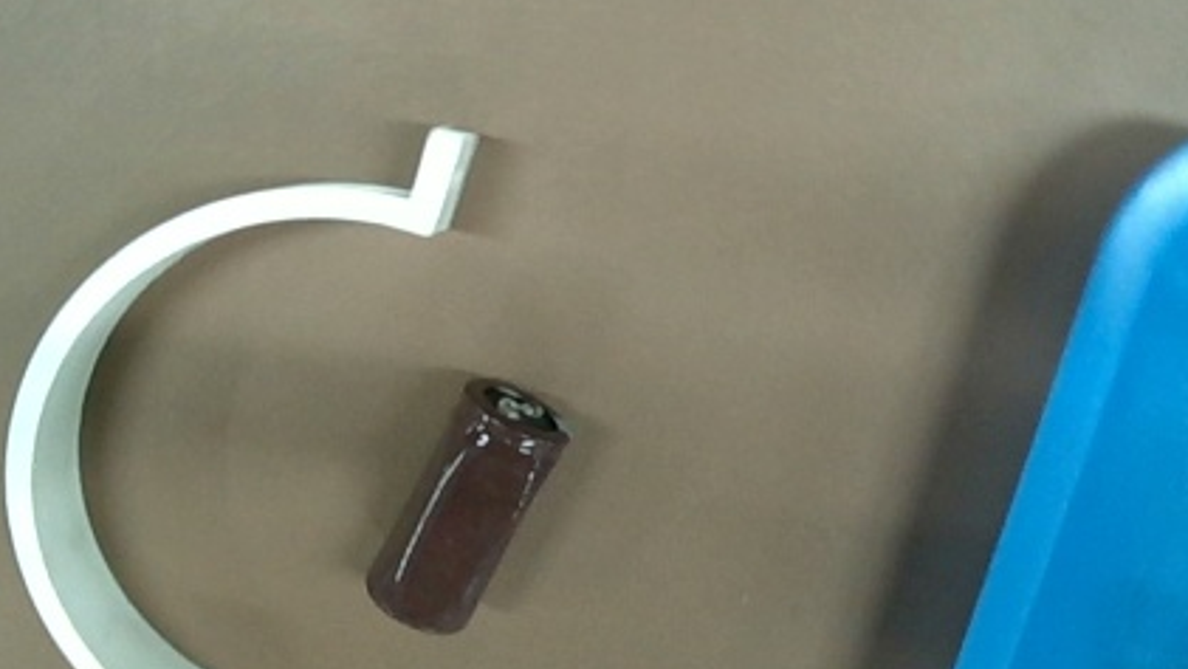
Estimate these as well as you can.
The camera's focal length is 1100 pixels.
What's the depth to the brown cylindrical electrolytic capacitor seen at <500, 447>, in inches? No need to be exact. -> approx. 11 inches
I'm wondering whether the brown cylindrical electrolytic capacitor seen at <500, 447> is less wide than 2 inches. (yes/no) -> yes
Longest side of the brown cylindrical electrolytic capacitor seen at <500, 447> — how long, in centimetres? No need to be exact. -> approx. 7 centimetres
